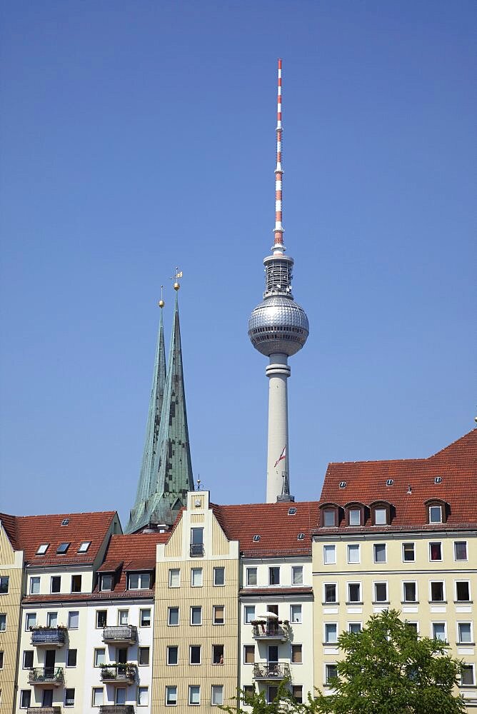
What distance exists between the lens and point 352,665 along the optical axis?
79.7 metres

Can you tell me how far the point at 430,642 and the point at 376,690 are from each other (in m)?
4.67

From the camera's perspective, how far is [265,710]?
7888cm

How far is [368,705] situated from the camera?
77.2m

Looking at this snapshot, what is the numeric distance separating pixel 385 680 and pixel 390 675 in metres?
0.76

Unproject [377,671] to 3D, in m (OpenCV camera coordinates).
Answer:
(8.66, 19.61, 79.00)

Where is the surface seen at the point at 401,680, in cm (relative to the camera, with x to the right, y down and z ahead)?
(1006, 1997, 7812)

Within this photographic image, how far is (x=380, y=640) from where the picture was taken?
7988 centimetres

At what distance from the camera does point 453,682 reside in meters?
79.3

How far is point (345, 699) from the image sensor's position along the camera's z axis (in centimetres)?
7781

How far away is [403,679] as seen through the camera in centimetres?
7825

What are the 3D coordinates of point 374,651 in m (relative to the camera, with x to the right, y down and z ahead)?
(8.47, 18.35, 78.94)

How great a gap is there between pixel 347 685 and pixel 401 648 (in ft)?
13.6

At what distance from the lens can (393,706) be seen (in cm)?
7738

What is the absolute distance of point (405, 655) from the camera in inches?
3078
